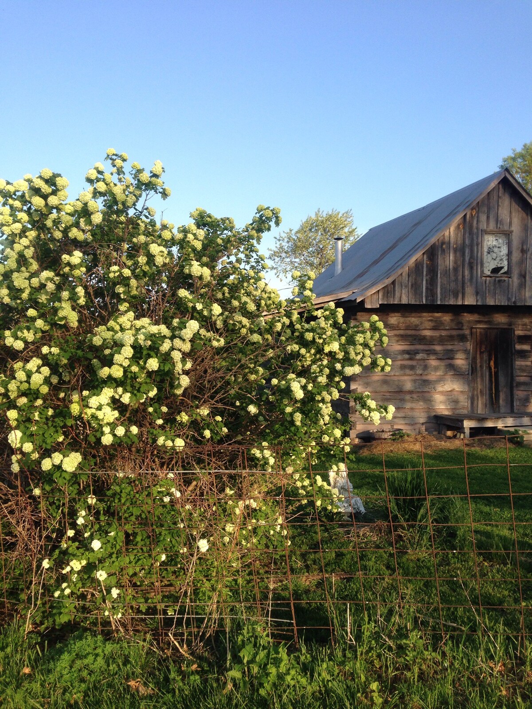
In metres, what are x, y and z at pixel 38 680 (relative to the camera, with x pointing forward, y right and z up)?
(3.28, -1.29, -1.85)

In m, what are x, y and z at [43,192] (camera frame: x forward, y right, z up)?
(4.69, -1.81, 1.31)

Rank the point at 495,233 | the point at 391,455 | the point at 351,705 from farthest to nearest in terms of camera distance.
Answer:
the point at 495,233 > the point at 391,455 > the point at 351,705

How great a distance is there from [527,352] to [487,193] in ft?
12.6

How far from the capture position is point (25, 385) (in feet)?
12.8

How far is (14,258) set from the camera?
446 centimetres

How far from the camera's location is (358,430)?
12.7 m

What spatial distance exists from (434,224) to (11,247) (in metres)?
11.4

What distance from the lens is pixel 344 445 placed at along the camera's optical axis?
4734 millimetres

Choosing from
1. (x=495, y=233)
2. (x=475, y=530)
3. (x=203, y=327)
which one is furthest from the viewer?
(x=495, y=233)

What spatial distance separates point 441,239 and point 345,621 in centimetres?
1023

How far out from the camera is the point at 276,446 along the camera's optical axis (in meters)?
4.67

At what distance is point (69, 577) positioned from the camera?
3957 mm

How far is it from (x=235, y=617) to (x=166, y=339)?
192 cm

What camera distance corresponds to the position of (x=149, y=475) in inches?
159

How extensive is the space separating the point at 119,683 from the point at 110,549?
34.1 inches

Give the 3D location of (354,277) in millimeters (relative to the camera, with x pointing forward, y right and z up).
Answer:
(14820, 2259, 1974)

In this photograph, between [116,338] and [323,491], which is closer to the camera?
[116,338]

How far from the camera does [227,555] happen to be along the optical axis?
4.23 metres

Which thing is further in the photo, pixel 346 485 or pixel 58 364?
pixel 346 485

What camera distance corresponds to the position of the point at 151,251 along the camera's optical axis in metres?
4.55

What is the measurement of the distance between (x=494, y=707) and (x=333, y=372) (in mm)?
2933
